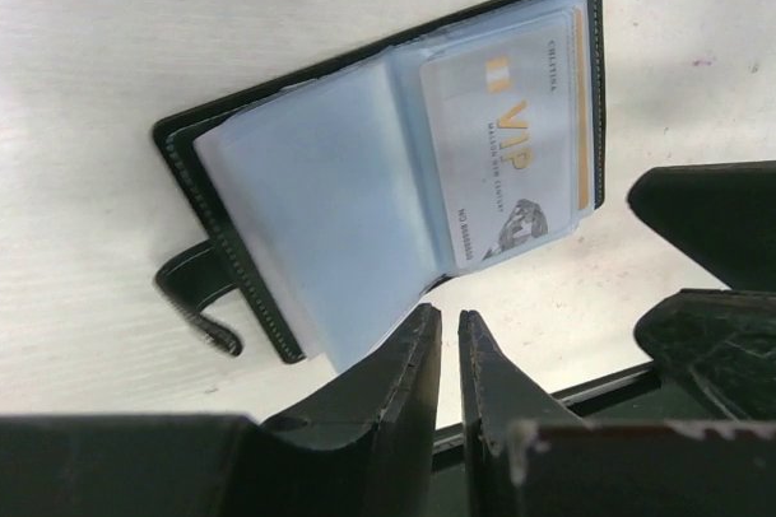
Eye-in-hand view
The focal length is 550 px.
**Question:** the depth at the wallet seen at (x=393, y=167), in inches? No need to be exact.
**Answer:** Close to 8 inches.

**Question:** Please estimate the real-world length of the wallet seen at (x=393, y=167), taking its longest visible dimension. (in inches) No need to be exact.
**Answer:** About 7 inches.

